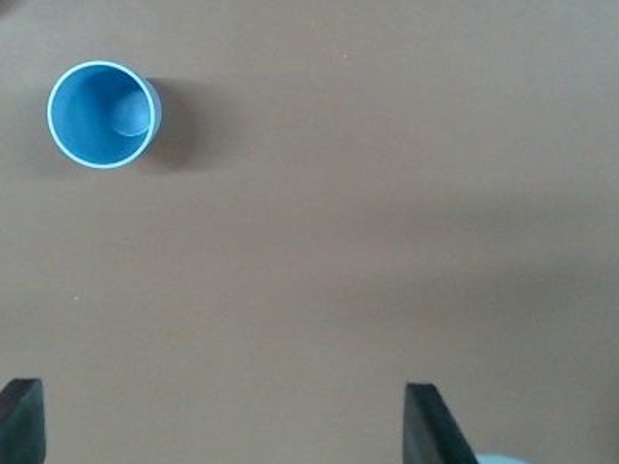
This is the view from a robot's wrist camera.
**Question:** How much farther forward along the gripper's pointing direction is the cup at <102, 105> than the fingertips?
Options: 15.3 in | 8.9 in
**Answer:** 15.3 in

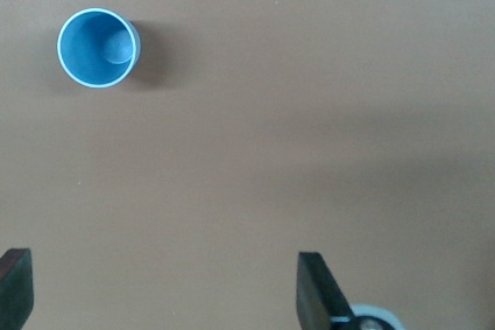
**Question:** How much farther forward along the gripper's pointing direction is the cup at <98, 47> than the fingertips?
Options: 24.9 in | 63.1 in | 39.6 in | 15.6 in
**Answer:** 15.6 in

